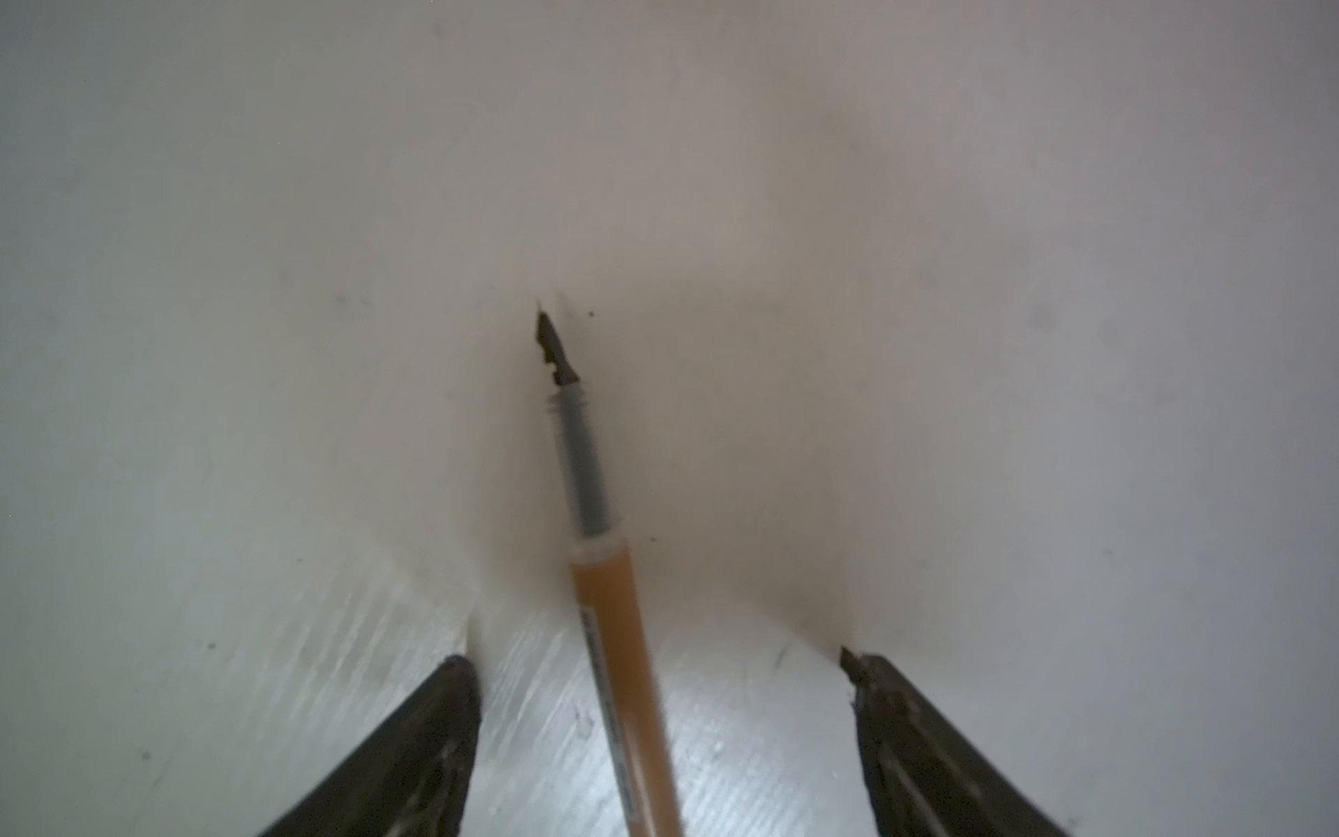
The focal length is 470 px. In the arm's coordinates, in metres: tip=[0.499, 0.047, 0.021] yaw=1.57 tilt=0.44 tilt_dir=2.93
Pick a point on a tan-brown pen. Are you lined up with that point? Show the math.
Tan-brown pen: pixel (602, 562)
Going straight down, the gripper lands at: (661, 665)
Error right in the image: about -0.012 m
Error up in the image: about 0.022 m
Image right, in the arm's axes = (cos(yaw), sin(yaw)) = (cos(1.57), sin(1.57)) = (0.001, 1.000)
Image up, in the arm's axes = (-sin(yaw), cos(yaw)) = (-1.000, 0.001)
Move = error right * image right + error up * image up = -0.012 * (0.001, 1.000) + 0.022 * (-1.000, 0.001) = (-0.022, -0.012) m
Goal = tip + move = (0.499, 0.047) + (-0.022, -0.012) = (0.477, 0.035) m
Length of the move = sqrt((-0.022)^2 + (-0.012)^2) = 0.025 m
Lined up (within 0.02 m)? 0.025 >= 0.02, so no
